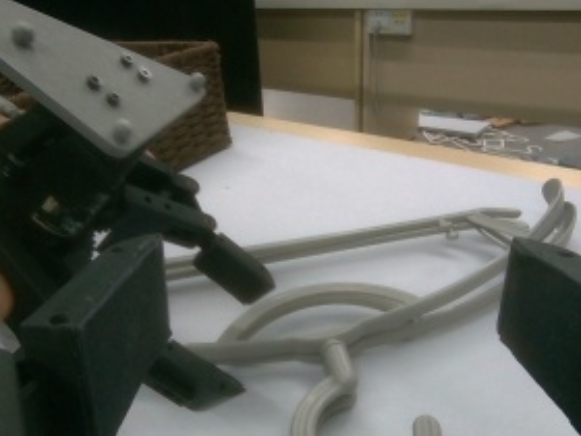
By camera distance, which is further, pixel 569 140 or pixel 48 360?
pixel 569 140

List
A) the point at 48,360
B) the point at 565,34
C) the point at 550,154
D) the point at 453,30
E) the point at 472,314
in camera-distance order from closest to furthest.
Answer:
the point at 48,360, the point at 472,314, the point at 565,34, the point at 453,30, the point at 550,154

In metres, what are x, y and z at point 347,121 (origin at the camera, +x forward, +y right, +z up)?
(1.849, 0.234, 0.393)

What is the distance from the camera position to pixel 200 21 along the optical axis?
1.110 meters

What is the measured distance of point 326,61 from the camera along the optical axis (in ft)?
5.750

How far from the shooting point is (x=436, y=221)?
1.132ft

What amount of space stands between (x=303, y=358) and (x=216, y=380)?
8.5 centimetres

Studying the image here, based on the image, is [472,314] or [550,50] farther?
[550,50]

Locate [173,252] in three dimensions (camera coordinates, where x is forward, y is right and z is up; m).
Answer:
(0.364, -0.095, -0.028)

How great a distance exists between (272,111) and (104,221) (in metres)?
1.883

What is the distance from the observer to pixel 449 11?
57.24 inches

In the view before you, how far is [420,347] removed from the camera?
25.8 centimetres

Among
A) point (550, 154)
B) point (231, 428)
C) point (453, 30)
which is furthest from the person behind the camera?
point (550, 154)

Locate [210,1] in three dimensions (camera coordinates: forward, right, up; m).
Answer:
(1.111, -0.195, 0.530)

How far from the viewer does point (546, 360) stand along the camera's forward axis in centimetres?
8.8

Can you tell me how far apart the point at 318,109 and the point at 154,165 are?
1742mm

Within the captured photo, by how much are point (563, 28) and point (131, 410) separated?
1.559 m

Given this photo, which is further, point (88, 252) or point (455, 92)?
point (455, 92)

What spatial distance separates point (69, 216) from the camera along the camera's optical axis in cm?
15.9

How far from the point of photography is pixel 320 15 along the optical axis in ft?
5.495

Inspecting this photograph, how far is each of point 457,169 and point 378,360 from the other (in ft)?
0.911

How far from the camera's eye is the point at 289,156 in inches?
20.65

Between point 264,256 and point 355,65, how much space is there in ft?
4.940
